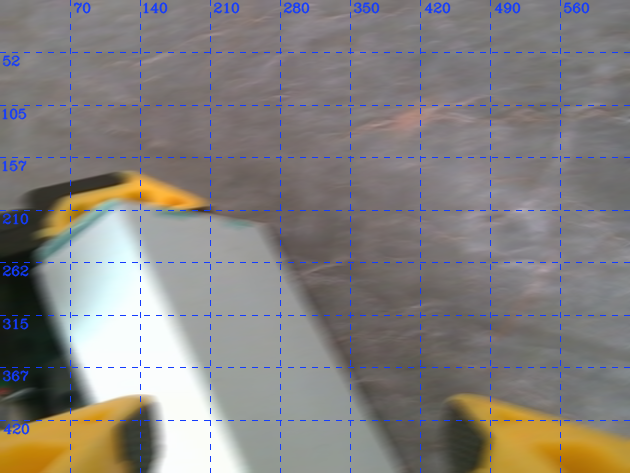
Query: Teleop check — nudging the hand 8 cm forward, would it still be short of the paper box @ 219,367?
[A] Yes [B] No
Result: B
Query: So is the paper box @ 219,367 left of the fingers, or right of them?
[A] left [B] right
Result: A
